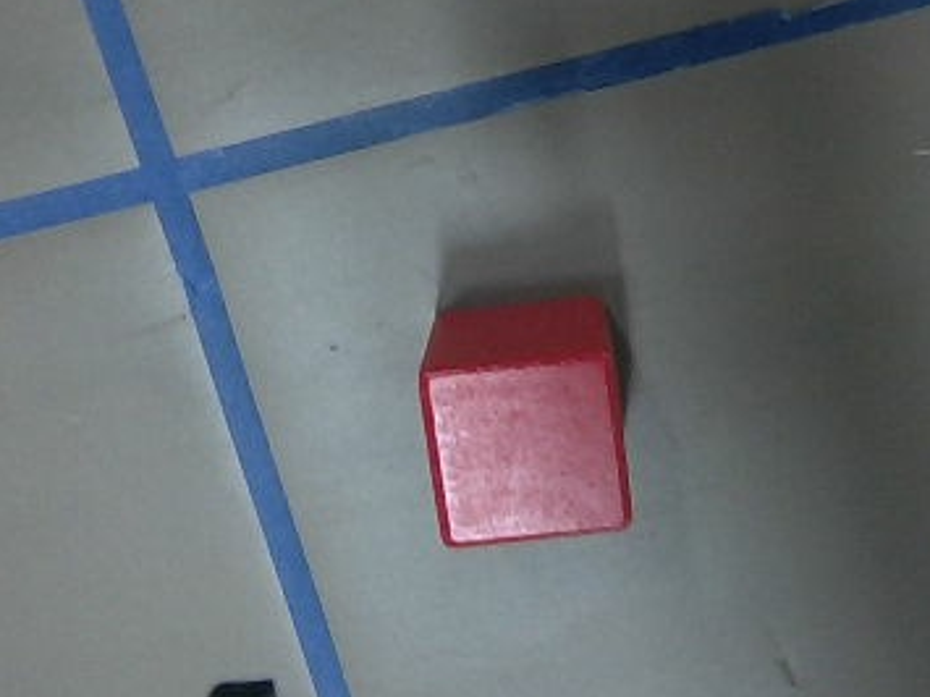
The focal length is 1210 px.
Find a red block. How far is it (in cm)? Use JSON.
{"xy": [520, 383], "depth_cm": 29.7}
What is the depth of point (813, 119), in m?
0.33
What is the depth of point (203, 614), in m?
0.37
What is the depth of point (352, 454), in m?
0.35
